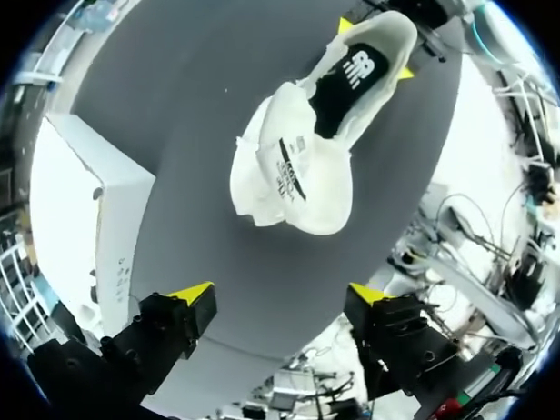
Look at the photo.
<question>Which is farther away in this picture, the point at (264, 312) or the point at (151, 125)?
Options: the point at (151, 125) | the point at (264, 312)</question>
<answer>the point at (264, 312)</answer>
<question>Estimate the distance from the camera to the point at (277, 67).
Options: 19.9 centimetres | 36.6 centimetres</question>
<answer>19.9 centimetres</answer>
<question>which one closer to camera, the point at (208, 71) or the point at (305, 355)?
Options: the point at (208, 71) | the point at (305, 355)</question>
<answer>the point at (208, 71)</answer>
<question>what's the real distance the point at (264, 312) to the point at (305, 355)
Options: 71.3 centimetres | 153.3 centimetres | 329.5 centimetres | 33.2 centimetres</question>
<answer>153.3 centimetres</answer>
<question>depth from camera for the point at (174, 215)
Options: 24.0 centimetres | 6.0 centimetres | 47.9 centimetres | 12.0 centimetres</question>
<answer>24.0 centimetres</answer>
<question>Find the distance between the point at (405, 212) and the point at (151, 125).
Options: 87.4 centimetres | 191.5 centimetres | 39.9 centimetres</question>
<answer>39.9 centimetres</answer>
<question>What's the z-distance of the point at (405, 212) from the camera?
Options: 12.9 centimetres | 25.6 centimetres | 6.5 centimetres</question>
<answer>25.6 centimetres</answer>
